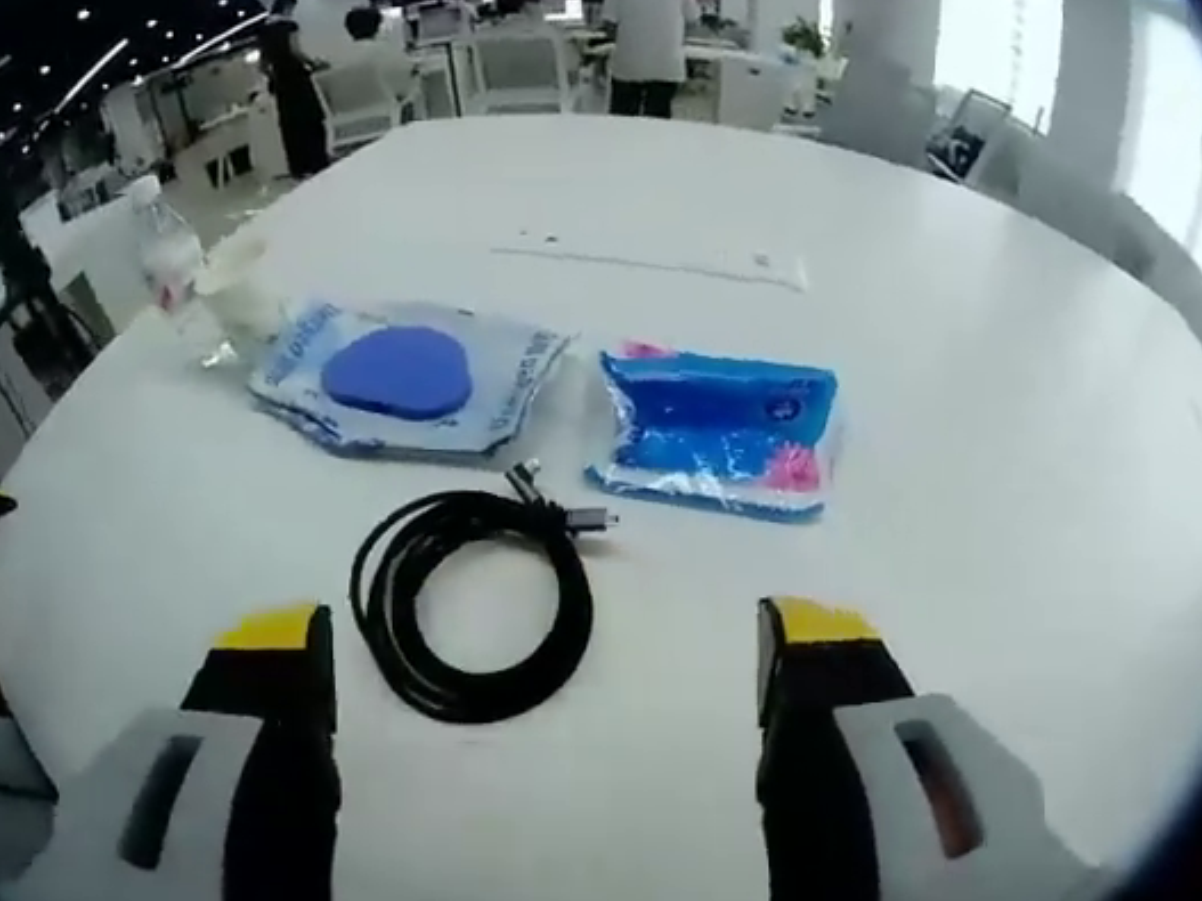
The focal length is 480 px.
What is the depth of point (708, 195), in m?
0.515
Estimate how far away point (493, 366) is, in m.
0.308
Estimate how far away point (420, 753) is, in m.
0.157
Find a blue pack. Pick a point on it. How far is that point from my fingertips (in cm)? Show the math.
Where the fingertips would meet: pixel (581, 602), depth ≈ 12.8 cm
Blue pack: pixel (715, 427), depth ≈ 25.1 cm
Ahead = object depth − fingertip depth = 25.1 − 12.8 = 12.3 cm
Right of the fingertips ≈ 8.4 cm
Down from the fingertips ≈ -4.4 cm
Distance = √(ahead² + right² + down²) = √(12.3² + 8.4² + (-4.4)²) = 15.5 cm
